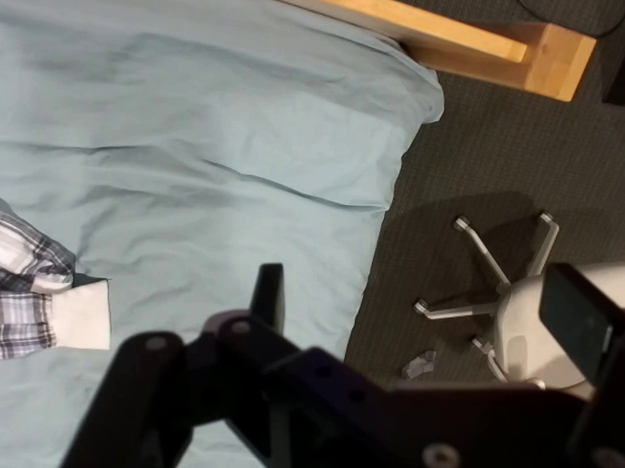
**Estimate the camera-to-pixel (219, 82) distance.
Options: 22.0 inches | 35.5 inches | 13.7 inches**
22.0 inches

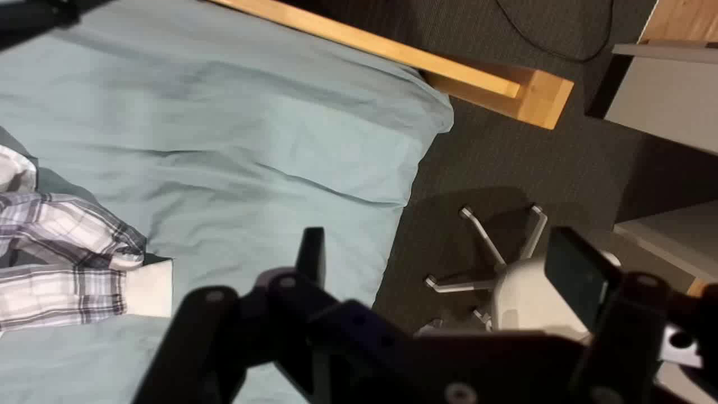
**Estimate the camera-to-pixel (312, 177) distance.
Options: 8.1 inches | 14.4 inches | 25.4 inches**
25.4 inches

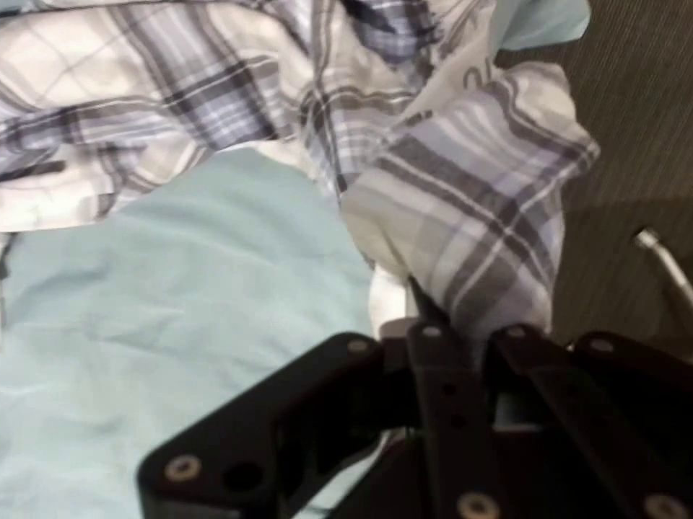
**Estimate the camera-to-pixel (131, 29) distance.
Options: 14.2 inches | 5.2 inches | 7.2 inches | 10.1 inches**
14.2 inches

